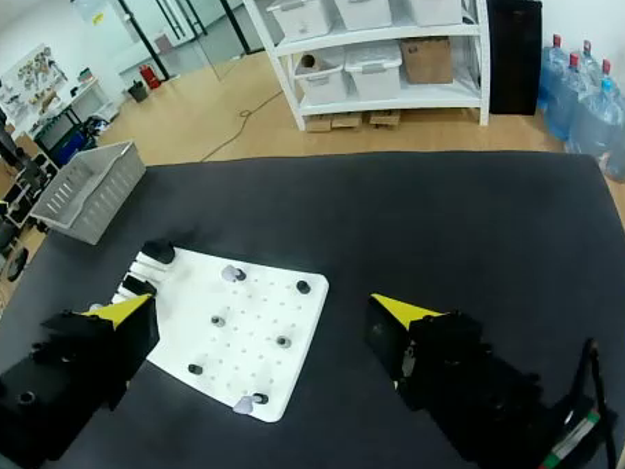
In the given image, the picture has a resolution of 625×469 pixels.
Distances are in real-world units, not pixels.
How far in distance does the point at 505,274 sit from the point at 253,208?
32.5cm

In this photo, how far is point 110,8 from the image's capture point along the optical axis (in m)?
2.379

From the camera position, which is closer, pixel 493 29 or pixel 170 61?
pixel 493 29

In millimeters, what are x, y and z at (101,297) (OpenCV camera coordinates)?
(-333, 115, 373)

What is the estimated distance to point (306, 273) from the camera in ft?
1.031

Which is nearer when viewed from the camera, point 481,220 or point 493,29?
point 481,220

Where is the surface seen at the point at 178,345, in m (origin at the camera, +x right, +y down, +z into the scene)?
(-0.148, 0.133, 0.292)

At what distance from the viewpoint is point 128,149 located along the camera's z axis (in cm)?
50.0

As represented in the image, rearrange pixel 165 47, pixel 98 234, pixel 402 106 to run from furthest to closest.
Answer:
pixel 165 47
pixel 402 106
pixel 98 234

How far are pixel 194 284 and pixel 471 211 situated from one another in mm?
339

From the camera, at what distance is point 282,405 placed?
233mm

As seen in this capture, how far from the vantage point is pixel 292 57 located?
5.001 feet

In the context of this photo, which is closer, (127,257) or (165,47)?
(127,257)

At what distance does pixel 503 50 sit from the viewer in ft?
3.341

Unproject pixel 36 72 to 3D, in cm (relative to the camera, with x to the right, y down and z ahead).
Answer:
(-364.5, -207.7, 207.2)

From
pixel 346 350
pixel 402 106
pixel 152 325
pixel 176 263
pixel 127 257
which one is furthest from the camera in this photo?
pixel 402 106

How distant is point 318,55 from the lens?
1.311 metres

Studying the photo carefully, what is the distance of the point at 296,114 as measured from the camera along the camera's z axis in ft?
5.594

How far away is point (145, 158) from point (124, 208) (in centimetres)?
210.8

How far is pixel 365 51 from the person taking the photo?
1.359 meters

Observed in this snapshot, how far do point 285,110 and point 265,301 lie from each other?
1.955 meters

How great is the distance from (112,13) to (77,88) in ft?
4.058

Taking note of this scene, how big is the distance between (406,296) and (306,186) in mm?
202
